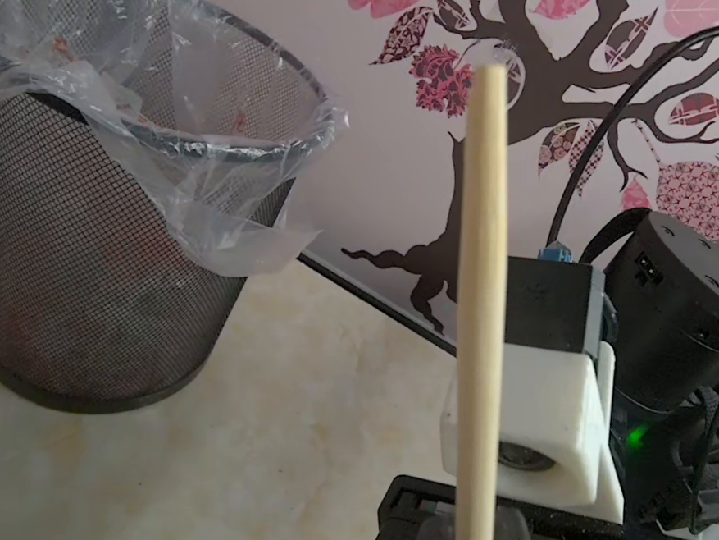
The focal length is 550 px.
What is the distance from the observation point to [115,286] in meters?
0.426

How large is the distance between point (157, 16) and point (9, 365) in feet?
0.952

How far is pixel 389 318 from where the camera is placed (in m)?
0.742

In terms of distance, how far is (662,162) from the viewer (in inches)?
24.29

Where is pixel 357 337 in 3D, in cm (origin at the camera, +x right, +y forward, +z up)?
(0.4, 69.6, -7.6)

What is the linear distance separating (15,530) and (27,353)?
0.116m

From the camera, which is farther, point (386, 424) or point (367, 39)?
point (367, 39)

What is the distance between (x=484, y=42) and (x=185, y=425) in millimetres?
496

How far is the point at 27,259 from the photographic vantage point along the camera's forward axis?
1.402ft

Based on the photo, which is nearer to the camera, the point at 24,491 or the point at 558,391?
the point at 558,391

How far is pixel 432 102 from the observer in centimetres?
68.6

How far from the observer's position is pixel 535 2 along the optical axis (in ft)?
1.946

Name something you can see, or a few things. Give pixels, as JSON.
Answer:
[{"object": "disposable chopsticks", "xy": [484, 279]}]

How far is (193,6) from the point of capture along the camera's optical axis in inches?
19.83

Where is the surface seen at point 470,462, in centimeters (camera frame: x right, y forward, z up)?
(1.5, 7.2, -2.3)

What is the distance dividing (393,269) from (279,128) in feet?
1.180

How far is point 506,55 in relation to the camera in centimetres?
63.0

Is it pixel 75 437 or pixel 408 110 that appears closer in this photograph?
pixel 75 437
